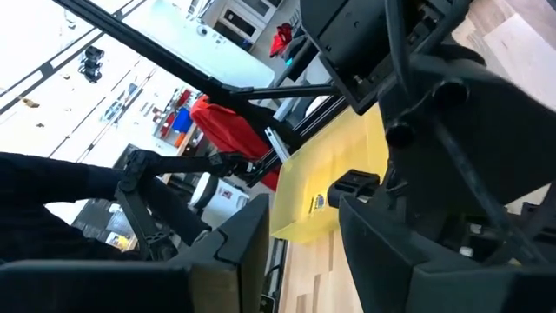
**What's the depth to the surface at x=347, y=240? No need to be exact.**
4 inches

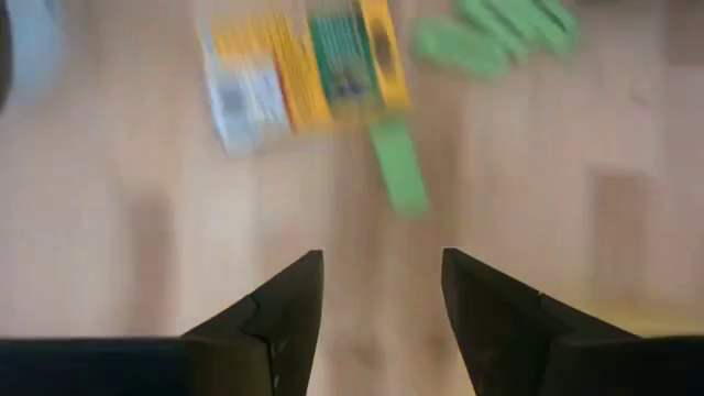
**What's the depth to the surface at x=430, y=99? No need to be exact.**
9 inches

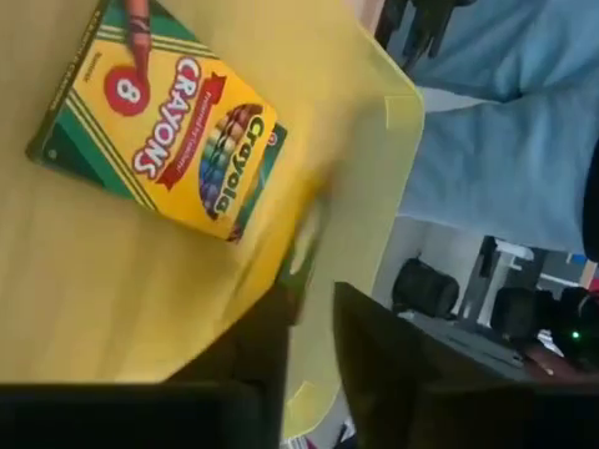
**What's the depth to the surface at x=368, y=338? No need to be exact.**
3 inches

